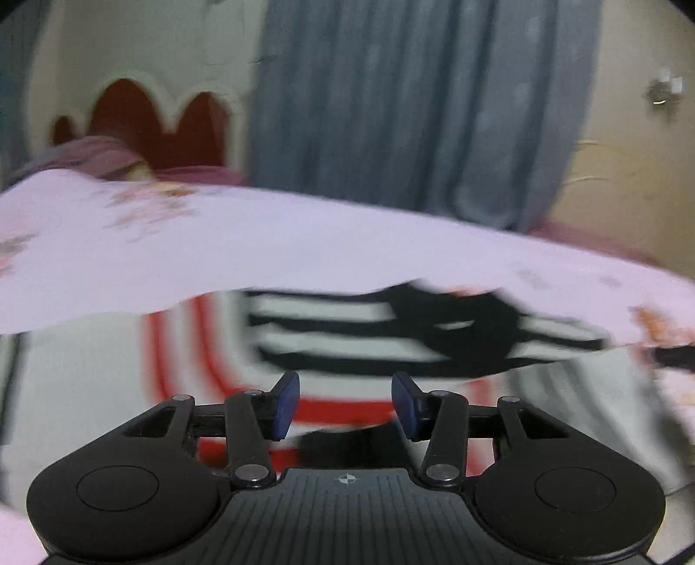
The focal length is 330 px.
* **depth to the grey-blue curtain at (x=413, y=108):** 49 in
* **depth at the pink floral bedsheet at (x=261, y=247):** 13 in
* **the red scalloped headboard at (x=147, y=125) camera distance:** 50 in
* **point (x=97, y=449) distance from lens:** 2 in
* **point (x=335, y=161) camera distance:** 54 in
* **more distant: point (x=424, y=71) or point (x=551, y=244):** point (x=424, y=71)
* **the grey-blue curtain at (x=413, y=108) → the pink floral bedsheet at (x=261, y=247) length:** 49 in
